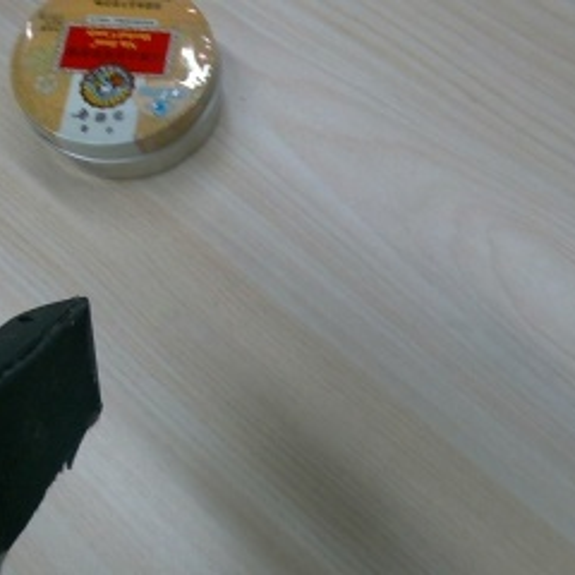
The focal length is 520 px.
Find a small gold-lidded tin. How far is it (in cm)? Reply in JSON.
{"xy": [116, 61], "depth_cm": 17.7}
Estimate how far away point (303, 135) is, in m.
0.195
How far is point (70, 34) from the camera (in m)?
0.180
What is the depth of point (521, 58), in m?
0.207
